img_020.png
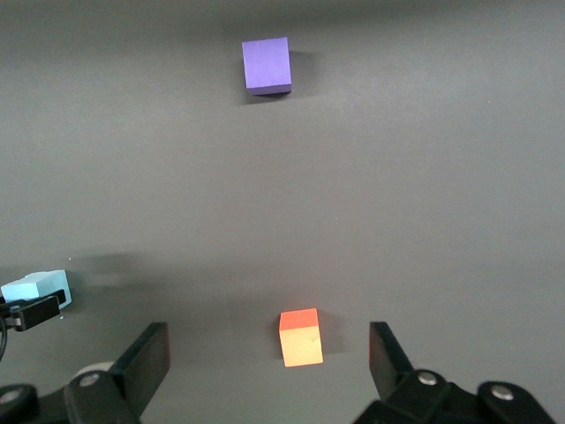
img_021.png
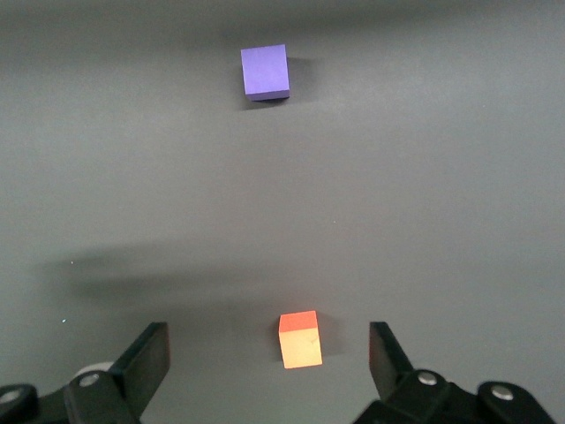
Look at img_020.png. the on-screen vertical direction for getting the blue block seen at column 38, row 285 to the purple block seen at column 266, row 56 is up
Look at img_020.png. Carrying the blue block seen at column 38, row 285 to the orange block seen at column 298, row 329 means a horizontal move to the right in the frame.
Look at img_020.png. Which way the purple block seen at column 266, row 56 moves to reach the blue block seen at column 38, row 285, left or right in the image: left.
